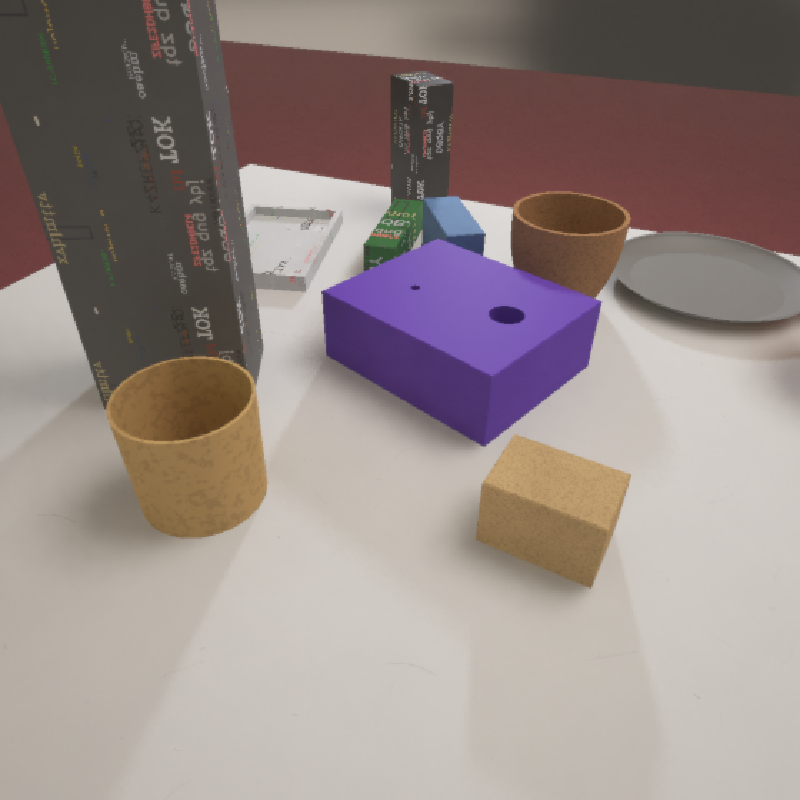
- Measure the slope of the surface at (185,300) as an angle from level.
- 90 deg
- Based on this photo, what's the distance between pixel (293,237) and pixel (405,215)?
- 10.7 cm
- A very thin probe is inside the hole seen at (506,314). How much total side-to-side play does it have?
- 2.3 cm
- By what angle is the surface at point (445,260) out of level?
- 0 deg
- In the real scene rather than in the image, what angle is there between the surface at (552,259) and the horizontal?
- 85 deg
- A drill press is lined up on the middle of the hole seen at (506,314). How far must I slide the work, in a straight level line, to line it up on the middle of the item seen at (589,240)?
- 13.4 cm
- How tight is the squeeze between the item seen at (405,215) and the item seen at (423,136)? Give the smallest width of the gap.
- 0.9 cm
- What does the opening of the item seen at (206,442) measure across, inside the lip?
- 6.7 cm
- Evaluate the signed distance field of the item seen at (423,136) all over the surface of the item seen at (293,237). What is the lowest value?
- 6.3 cm
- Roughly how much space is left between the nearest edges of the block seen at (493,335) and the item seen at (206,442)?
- 10.1 cm
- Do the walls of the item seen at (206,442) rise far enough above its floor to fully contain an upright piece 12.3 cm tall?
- No
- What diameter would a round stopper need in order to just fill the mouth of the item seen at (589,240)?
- 8.0 cm
